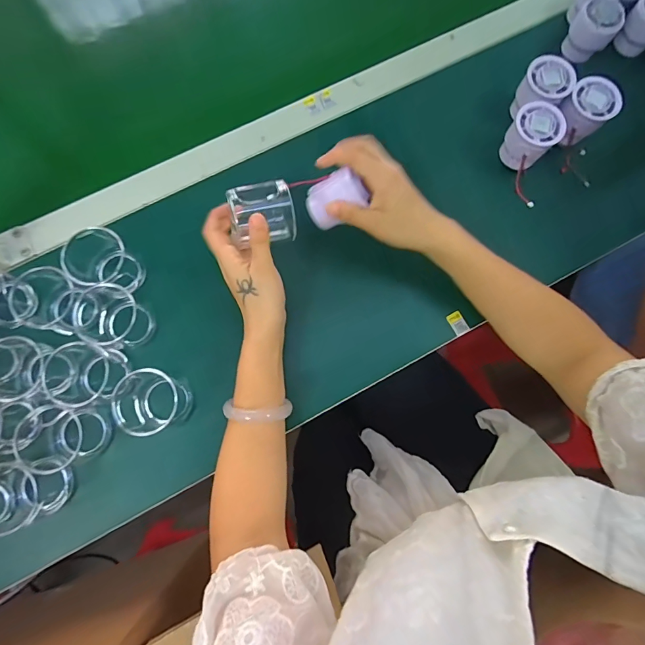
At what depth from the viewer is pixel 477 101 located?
1.603ft

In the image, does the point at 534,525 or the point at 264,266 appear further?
the point at 264,266

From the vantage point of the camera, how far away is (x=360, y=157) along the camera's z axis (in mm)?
365

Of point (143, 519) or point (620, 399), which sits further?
point (143, 519)

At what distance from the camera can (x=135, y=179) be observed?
1.455 feet

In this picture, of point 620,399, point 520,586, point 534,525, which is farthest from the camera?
point 620,399

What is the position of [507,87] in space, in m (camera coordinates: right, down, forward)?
(0.225, -0.287, 0.480)

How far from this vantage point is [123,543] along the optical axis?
1086 mm

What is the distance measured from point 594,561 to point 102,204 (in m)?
0.524

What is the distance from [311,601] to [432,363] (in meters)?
0.337

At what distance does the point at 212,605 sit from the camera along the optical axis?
273mm

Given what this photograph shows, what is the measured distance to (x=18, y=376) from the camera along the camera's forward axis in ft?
1.361

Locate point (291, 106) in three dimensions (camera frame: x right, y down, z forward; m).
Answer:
(-0.037, -0.260, 0.475)

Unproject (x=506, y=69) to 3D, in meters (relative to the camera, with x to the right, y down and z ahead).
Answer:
(0.233, -0.320, 0.498)

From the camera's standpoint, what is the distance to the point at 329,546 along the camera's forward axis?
537 mm

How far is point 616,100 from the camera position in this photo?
43.2 centimetres

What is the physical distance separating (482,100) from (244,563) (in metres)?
0.554

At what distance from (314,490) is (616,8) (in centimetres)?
70.1

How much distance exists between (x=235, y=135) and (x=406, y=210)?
0.231 meters

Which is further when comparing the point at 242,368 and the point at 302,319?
the point at 302,319

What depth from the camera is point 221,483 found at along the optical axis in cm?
34.6

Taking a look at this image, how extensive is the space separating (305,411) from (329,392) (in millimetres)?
37

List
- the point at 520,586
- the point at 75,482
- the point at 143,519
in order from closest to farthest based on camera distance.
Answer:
the point at 520,586
the point at 75,482
the point at 143,519
